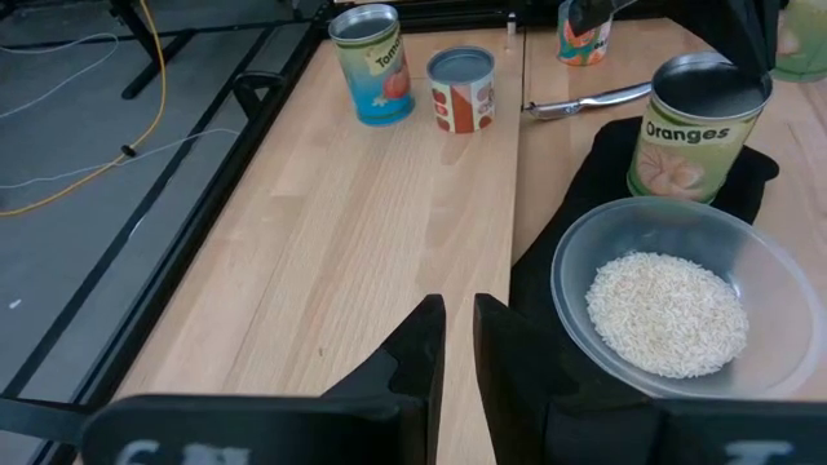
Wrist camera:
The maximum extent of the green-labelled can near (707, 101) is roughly 10 cm.
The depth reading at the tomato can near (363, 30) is 41 cm.
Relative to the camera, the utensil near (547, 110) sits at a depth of 47 cm.
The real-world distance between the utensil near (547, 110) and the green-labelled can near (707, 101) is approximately 22 cm.
